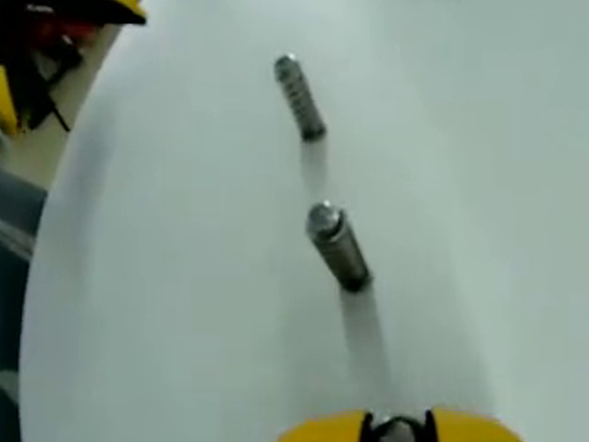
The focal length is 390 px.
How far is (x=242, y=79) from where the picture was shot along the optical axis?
11.56 inches

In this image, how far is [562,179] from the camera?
0.16 m

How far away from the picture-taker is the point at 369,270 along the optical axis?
177 mm

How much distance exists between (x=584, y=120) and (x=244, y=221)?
21.3 centimetres

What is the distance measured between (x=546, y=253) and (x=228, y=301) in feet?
0.53

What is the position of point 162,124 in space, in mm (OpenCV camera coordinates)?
(-113, -78, 299)

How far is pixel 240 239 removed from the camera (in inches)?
8.32

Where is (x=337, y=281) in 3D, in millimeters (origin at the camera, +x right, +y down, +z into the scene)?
(19, 27, 170)

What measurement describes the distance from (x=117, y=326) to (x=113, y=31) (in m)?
3.39

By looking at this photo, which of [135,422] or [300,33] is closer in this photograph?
[135,422]

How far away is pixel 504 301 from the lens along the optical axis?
0.15 meters

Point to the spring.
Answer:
[395,439]

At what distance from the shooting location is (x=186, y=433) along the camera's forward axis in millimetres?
166

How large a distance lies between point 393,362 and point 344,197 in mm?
91

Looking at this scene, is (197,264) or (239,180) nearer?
(197,264)

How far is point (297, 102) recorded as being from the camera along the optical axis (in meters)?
0.20

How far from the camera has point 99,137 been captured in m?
0.33

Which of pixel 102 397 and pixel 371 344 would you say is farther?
pixel 102 397
